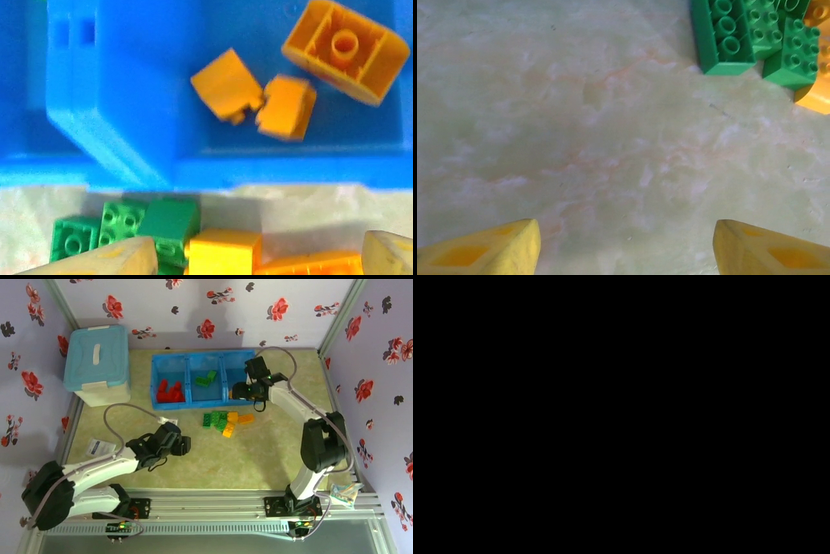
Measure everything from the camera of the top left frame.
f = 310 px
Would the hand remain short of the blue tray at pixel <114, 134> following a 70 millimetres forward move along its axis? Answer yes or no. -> no
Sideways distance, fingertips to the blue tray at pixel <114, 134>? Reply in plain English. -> The left-right offset of the blue tray at pixel <114, 134> with respect to the end effector is 56 millimetres to the left.
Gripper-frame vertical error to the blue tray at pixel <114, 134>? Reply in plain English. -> The up/down move of the end effector in its own frame that lines it up with the blue tray at pixel <114, 134> is 18 millimetres up.
